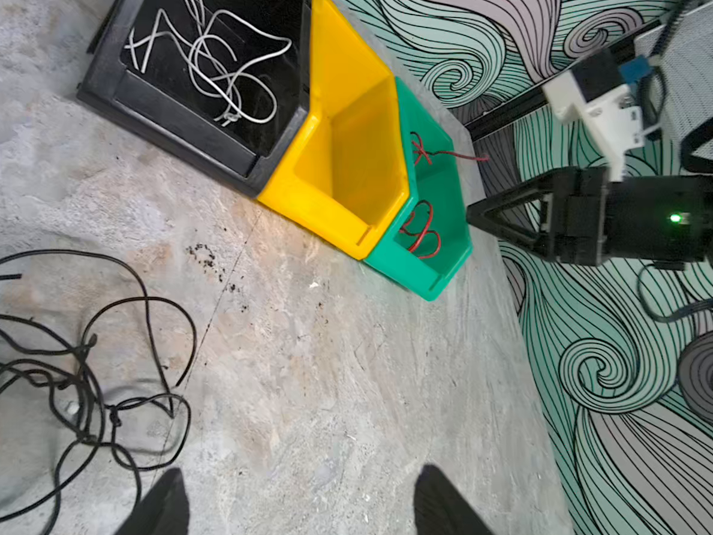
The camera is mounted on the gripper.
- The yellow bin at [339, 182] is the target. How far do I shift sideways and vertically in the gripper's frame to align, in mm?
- 43 mm to the right; 34 mm down
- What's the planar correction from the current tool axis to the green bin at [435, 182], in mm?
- 161 mm to the right; 55 mm down
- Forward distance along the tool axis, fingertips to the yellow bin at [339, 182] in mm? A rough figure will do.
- 323 mm
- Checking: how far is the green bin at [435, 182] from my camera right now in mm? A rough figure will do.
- 465 mm
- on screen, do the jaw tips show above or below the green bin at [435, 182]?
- below
